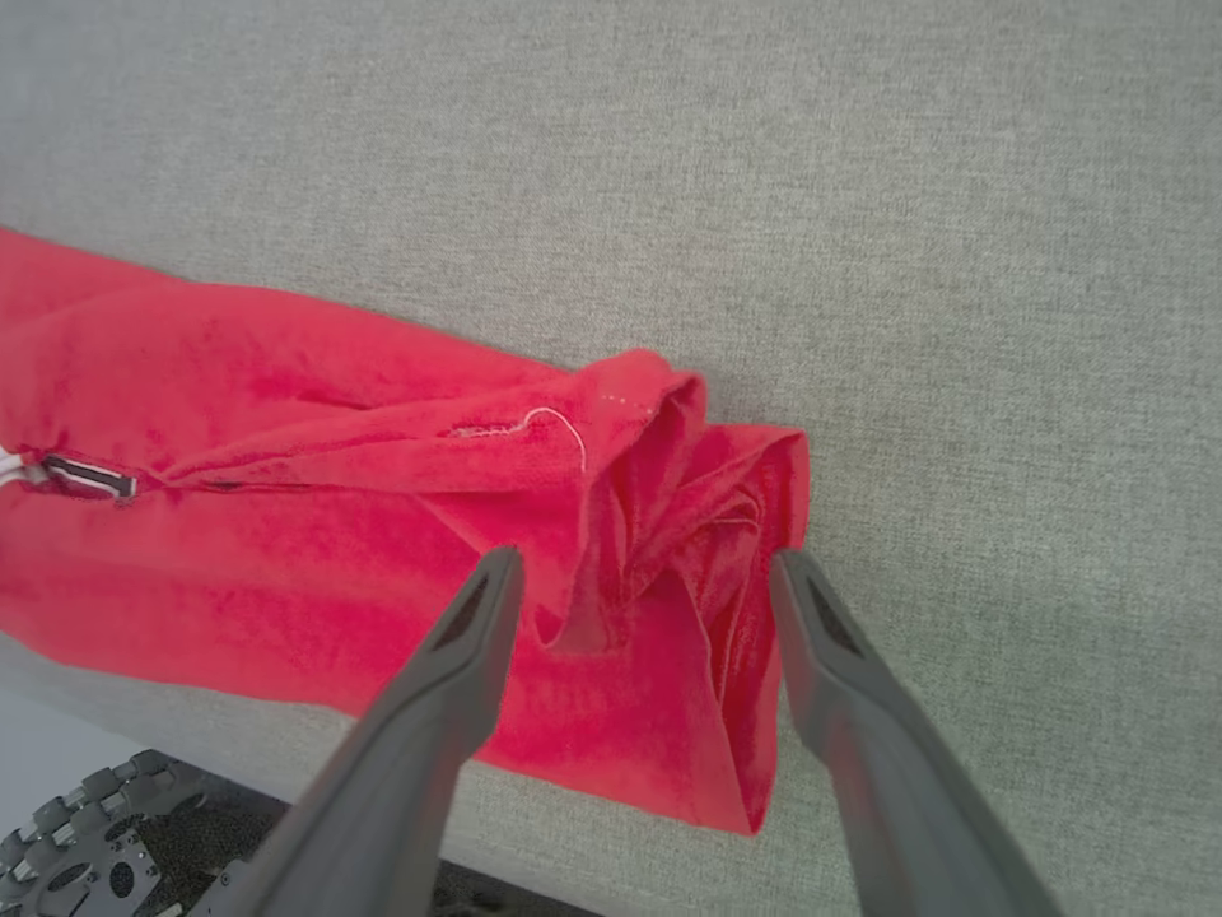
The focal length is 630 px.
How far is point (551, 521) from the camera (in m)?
0.166
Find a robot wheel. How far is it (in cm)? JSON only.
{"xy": [78, 841], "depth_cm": 40.3}
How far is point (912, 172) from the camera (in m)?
0.172
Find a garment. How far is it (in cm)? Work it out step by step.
Pixel: (271, 510)
Edge pixels: (265, 698), (353, 308)
Size in the image = √((353 - 265)² + (698 - 308)²) = 400 px
Actual size ≈ 12.2 cm
Depth = focal length · actual size / size in the image = 630 · 12.2 / 400 = 19.2 cm
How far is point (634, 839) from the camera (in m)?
0.167
